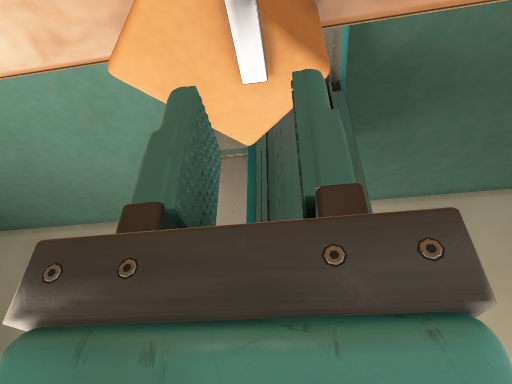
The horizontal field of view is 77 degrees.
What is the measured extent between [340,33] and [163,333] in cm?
92.1

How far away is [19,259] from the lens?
188.9cm

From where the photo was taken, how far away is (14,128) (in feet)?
4.296

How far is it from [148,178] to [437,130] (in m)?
1.460

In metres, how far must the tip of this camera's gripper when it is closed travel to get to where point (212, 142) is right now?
0.019

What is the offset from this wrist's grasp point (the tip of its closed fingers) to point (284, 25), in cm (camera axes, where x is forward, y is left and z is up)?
(1.6, -1.4, 4.5)

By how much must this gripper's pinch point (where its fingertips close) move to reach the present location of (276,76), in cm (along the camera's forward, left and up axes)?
(3.0, -1.2, 2.7)

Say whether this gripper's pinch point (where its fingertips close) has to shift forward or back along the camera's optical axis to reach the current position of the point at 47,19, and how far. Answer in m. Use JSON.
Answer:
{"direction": "forward", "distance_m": 0.077}

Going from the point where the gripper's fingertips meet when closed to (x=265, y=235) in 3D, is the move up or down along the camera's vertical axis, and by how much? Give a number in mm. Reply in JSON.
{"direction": "down", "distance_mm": 38}

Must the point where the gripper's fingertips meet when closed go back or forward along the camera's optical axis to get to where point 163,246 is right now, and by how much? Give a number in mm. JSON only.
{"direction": "back", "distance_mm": 58}

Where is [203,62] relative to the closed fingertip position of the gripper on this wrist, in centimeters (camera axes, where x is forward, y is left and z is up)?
(2.4, 2.3, 3.2)

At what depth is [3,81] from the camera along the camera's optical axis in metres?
1.125

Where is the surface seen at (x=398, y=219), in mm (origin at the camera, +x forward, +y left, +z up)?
(65, -29, -6)

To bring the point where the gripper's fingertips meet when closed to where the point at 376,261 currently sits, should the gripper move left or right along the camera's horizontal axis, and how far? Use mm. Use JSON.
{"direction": "right", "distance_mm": 24}

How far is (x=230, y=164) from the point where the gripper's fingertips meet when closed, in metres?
0.755

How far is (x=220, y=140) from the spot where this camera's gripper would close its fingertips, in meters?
1.052

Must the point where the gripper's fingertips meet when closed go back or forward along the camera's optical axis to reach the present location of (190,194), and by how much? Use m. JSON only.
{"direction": "back", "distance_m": 0.029}

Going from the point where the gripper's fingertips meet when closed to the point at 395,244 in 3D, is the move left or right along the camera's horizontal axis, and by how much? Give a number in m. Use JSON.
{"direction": "right", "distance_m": 0.028}

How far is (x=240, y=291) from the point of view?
6.2 cm

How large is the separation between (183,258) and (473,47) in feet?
4.159
